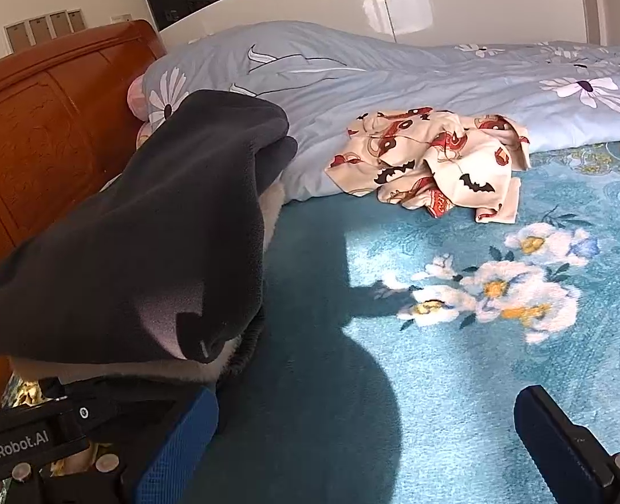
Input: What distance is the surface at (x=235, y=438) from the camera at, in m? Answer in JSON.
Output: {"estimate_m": 0.259}
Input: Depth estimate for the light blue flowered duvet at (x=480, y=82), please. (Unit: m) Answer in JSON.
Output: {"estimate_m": 0.620}
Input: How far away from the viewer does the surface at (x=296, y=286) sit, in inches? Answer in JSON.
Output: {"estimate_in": 15.1}
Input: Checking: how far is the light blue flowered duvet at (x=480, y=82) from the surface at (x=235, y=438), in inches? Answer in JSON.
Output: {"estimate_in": 29.8}
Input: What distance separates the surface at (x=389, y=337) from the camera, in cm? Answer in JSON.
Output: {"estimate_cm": 29.1}
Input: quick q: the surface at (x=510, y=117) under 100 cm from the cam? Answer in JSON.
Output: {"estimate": true}
